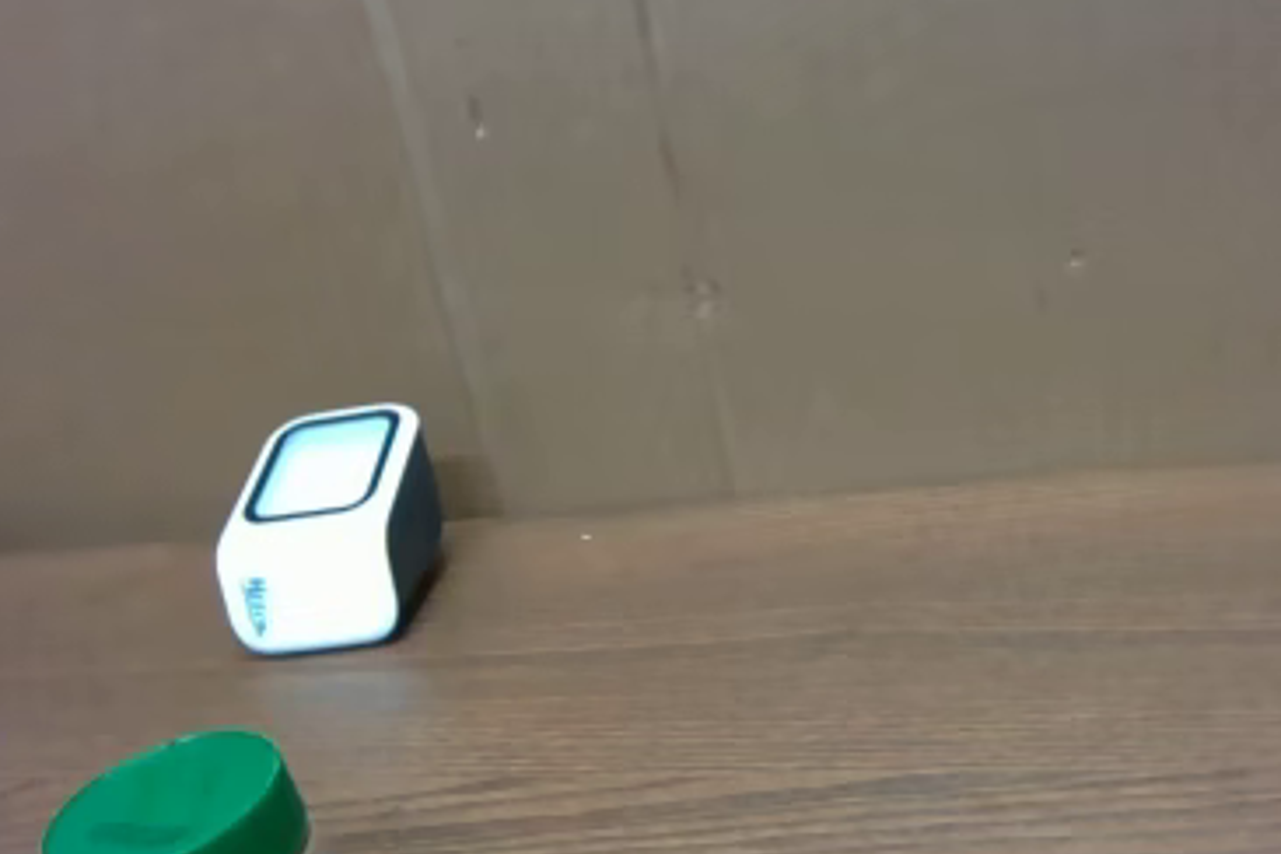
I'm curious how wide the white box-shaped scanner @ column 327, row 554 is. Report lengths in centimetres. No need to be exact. Maybe 11 centimetres.
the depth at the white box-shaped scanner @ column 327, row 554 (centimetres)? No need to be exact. About 55 centimetres from the camera.
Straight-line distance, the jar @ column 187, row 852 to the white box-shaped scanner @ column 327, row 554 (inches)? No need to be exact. About 11 inches.
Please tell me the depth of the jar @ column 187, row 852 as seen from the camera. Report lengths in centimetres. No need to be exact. Somewhere near 29 centimetres.
